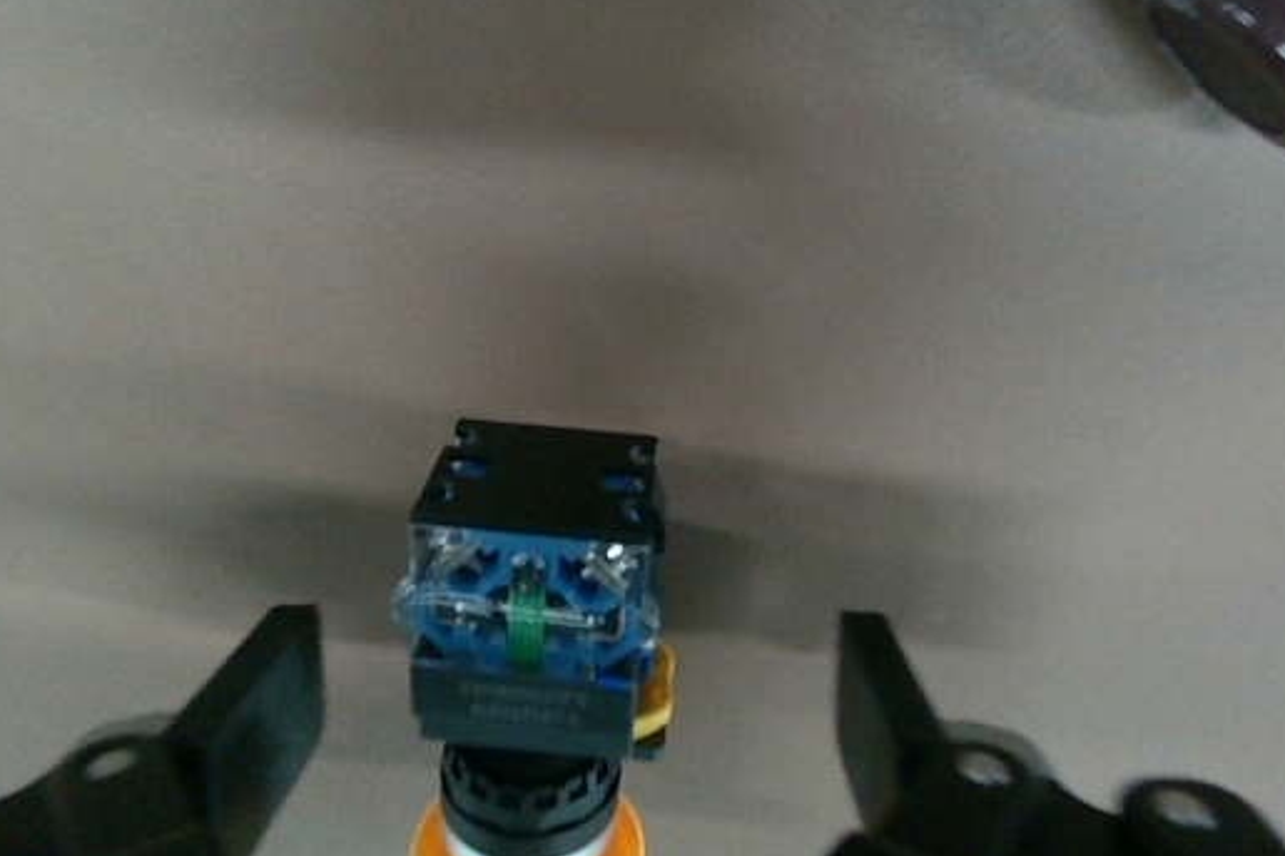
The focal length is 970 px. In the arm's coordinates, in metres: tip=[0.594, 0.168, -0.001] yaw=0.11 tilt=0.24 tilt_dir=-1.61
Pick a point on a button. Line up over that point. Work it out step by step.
Button: at (531, 623)
Spot straight below the gripper: (587, 640)
Offset right in the picture ≈ -0.005 m
Offset up in the picture ≈ 0.023 m
Picture right, in the arm's axes = (cos(yaw), sin(yaw)) = (cos(0.11), sin(0.11)) = (0.994, 0.110)
Picture up, in the arm's axes = (-sin(yaw), cos(yaw)) = (-0.110, 0.994)
Move = offset right × picture right + offset up × picture up = -0.005 × (0.994, 0.110) + 0.023 × (-0.110, 0.994) = (-0.008, 0.022) m
Target = tip + move = (0.594, 0.168) + (-0.008, 0.022) = (0.586, 0.190) m
Length of the move = √((-0.008)² + 0.022²) = 0.023 m
Lined up before moving (within 0.02 m)? 0.023 ≥ 0.02, so no
